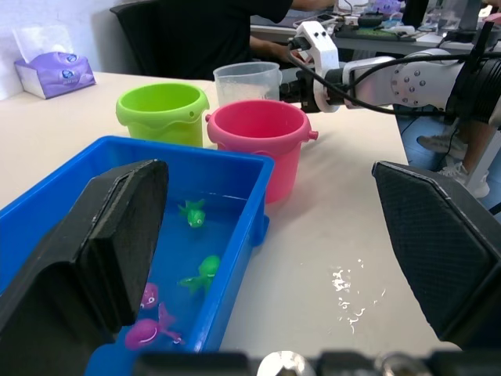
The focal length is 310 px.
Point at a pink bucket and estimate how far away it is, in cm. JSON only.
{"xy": [270, 128], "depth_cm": 37.4}
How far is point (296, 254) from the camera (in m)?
0.292
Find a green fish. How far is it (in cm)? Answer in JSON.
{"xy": [196, 215], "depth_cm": 30.8}
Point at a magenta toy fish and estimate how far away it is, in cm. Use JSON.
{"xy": [146, 329], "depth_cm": 21.2}
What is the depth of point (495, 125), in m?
0.291
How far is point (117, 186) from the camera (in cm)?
6.9
